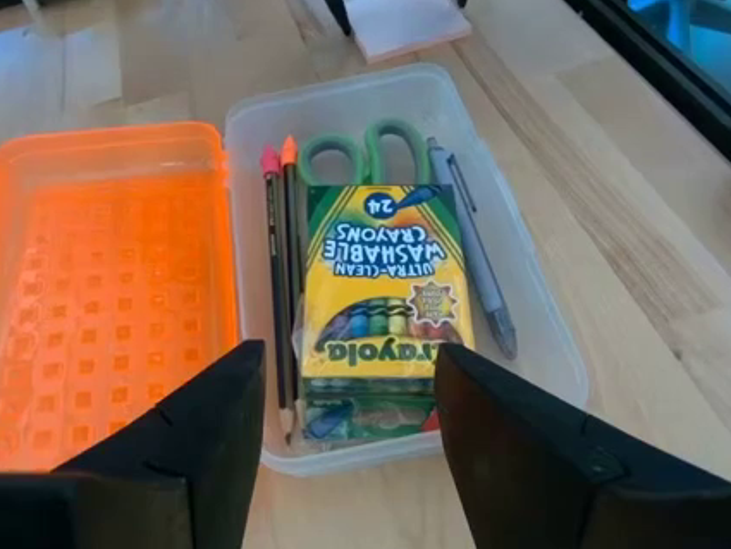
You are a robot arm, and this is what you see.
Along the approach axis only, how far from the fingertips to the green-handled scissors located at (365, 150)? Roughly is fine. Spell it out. twenty-four centimetres
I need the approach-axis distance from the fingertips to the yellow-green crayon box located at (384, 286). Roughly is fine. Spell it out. thirteen centimetres
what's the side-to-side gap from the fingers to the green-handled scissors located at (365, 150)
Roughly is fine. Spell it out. right: three centimetres
